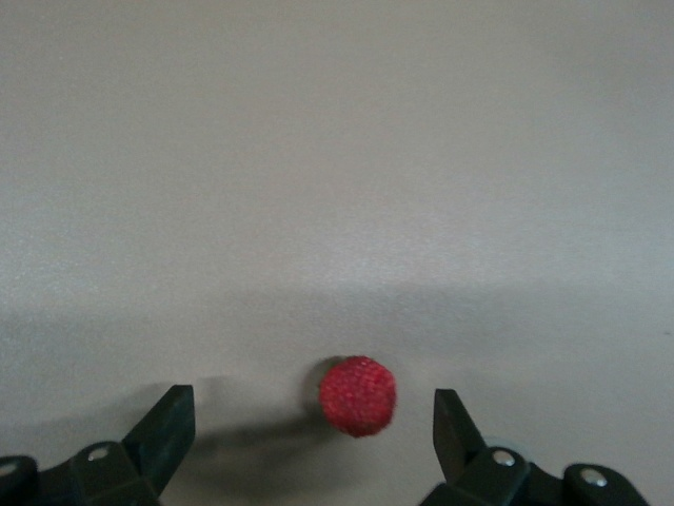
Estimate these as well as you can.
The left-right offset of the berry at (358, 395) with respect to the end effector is 2 cm right.
